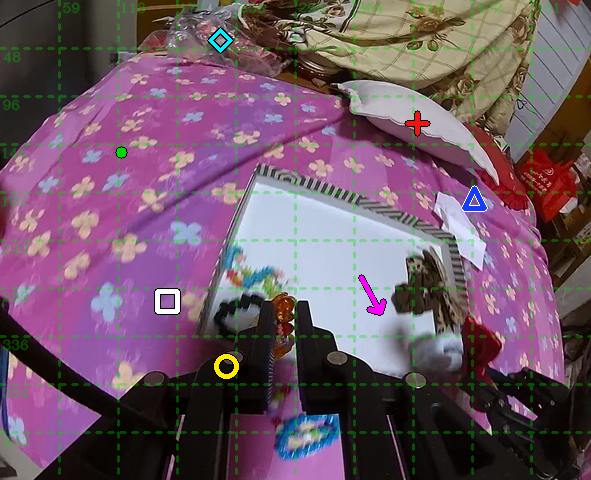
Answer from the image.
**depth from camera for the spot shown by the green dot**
That's 0.324 meters.

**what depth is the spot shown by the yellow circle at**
It's roughly 0.070 meters from the lens.

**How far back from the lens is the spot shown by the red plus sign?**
About 0.433 meters from the camera.

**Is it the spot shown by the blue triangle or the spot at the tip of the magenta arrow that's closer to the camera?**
The spot at the tip of the magenta arrow is closer to the camera.

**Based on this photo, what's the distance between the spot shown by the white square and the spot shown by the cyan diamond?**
Approximately 0.805 meters.

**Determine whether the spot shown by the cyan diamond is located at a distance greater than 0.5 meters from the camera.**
Yes.

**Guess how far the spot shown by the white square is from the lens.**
Roughly 0.236 meters.

